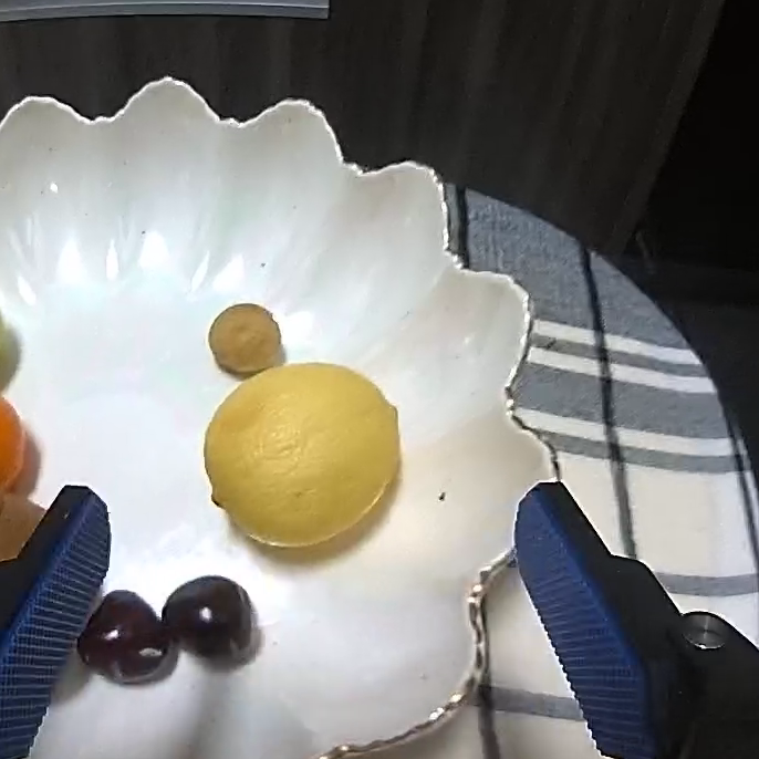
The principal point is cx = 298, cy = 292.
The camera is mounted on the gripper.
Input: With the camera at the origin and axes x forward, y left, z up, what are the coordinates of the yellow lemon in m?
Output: [0.189, 0.002, -0.038]
